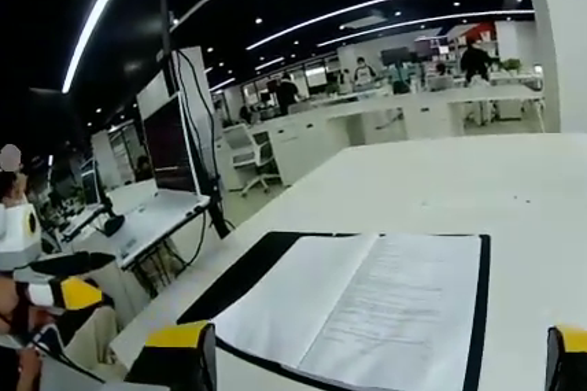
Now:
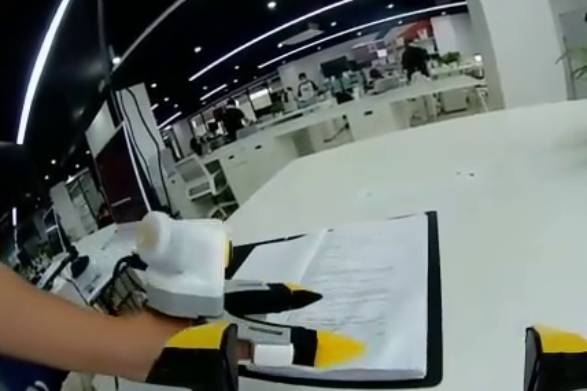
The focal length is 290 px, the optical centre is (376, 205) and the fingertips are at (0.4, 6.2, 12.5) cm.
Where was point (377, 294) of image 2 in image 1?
[425, 315]
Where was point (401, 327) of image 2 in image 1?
[444, 354]
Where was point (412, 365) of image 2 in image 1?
out of view
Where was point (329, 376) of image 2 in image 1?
out of view
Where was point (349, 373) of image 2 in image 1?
out of view
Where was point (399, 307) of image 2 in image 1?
[445, 334]
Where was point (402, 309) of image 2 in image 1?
[447, 335]
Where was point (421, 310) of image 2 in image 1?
[465, 339]
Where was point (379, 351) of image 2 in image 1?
[420, 376]
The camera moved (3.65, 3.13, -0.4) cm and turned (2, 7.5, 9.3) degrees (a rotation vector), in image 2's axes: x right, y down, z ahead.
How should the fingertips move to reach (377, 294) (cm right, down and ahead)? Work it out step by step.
In image 1: (425, 315)
Lens distortion: too large to triangulate
Depth ≈ 34.2 cm
Right of the camera ≈ 0.2 cm
Down from the camera ≈ 10.8 cm
From the fingertips = (right, down, depth) - fingertips = (0.2, 10.8, 34.2) - (0.4, 6.2, 12.5) = (-0.2, 4.6, 21.7) cm
If I closed now, would that point be between the fingertips? no
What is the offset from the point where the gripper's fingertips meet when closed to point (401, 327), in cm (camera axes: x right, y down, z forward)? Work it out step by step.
In image 1: (444, 354)
Lens distortion: too large to triangulate
Depth ≈ 27.9 cm
Right of the camera ≈ 2.6 cm
Down from the camera ≈ 12.6 cm
From the fingertips = (right, down, depth) - fingertips = (2.6, 12.6, 27.9) - (0.4, 6.2, 12.5) = (2.2, 6.4, 15.4) cm
If I closed now, would that point be between the fingertips? no
